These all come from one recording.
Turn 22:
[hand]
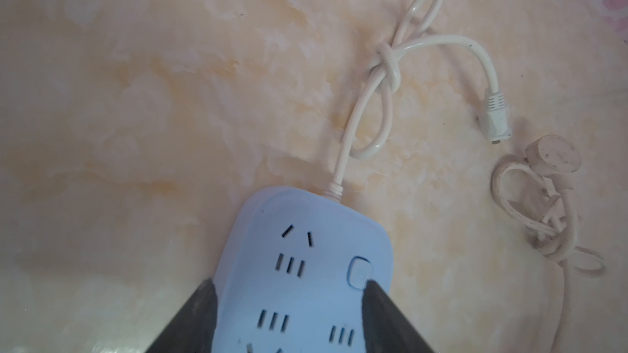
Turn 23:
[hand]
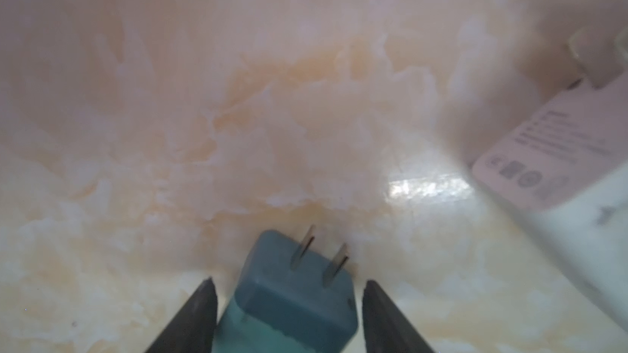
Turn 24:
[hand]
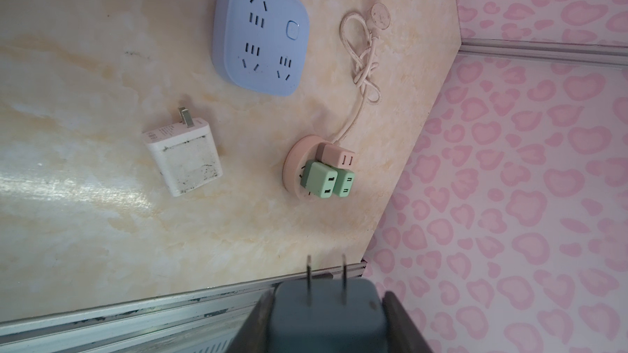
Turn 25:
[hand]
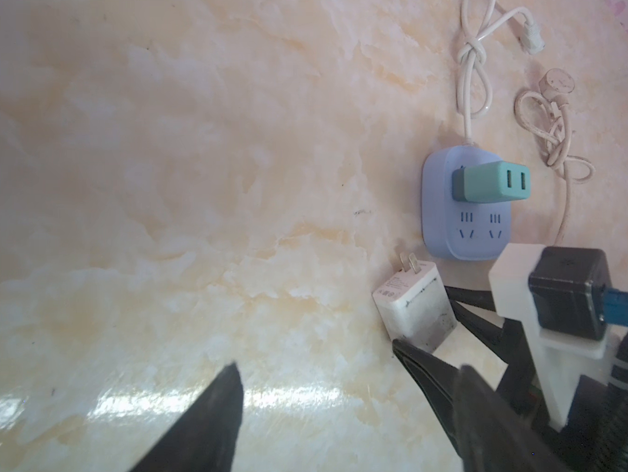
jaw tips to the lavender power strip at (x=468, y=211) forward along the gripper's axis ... 185 millimetres
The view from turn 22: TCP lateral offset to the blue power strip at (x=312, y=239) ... right: 12 millimetres
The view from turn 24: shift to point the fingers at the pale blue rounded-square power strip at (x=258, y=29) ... left: 67 millimetres, up: 101 millimetres
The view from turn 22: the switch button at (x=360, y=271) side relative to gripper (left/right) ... right
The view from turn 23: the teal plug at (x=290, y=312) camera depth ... 81 millimetres
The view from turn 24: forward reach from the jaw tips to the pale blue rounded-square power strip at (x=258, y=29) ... 203 millimetres
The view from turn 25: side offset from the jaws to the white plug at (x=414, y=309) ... right: 52 millimetres
